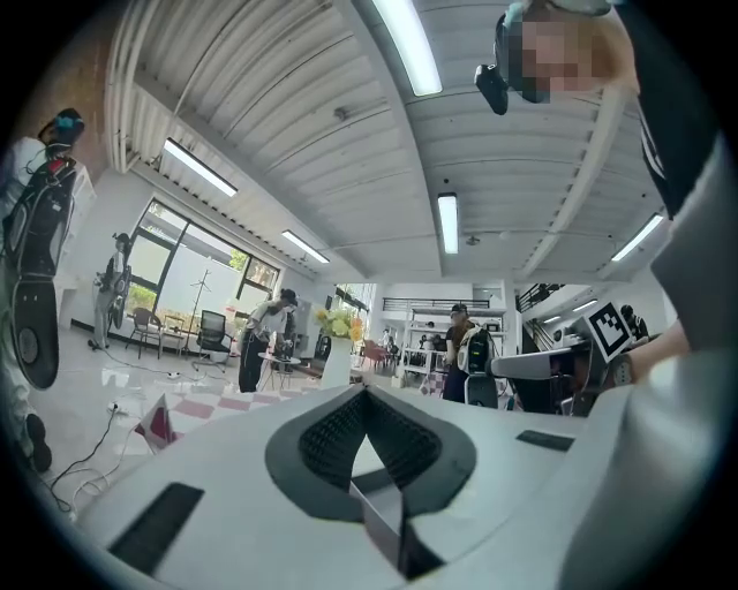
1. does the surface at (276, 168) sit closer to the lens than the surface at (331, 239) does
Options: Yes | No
Yes
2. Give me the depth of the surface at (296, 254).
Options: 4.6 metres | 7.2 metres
4.6 metres
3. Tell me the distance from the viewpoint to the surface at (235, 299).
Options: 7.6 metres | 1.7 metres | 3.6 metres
3.6 metres
